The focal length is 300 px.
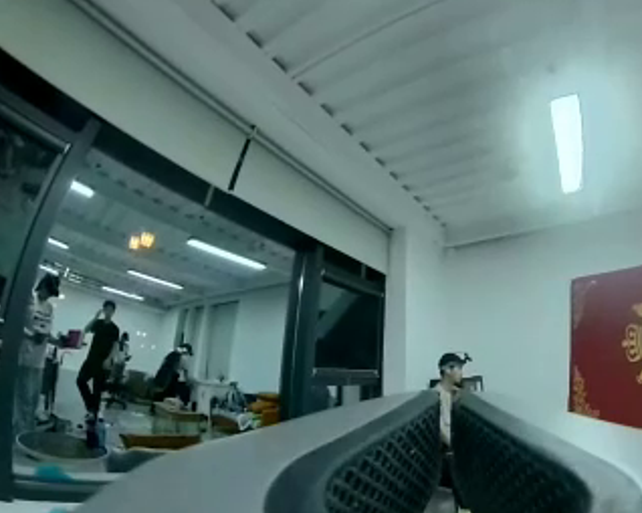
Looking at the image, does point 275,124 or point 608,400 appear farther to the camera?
point 275,124

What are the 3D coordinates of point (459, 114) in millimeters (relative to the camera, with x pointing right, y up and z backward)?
(983, 1102, -2011)

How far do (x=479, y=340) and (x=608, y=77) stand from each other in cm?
298.9

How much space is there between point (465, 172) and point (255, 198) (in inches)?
75.34

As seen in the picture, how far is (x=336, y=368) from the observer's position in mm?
2464

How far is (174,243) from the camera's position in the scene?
5.388 meters

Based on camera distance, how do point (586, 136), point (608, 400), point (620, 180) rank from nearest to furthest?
point (608, 400)
point (586, 136)
point (620, 180)

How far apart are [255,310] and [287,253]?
175.7 centimetres

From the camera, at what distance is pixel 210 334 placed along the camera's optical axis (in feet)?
22.553

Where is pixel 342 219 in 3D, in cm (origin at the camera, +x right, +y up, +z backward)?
(18.0, 33.1, -275.7)

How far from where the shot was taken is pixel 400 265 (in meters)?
3.064

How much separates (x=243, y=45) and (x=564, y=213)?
3.500 meters

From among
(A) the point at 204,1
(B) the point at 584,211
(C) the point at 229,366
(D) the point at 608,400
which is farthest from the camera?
(C) the point at 229,366

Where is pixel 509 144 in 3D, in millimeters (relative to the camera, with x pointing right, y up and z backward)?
(1542, 982, -2149)

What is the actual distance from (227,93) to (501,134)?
206.7cm

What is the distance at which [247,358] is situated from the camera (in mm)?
6156

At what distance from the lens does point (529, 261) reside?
2.990 meters

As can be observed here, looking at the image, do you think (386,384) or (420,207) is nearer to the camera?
(386,384)

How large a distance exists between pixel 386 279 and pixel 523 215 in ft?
6.141

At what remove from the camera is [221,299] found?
6964mm

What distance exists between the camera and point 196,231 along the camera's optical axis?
14.771ft

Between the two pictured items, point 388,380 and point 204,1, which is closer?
point 204,1

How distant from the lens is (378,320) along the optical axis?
2.994 meters
